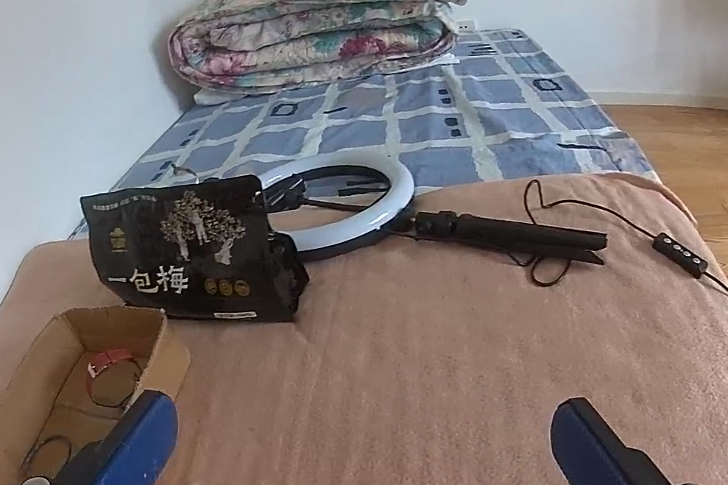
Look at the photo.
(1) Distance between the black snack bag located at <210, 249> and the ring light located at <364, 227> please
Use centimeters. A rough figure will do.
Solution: roughly 17 centimeters
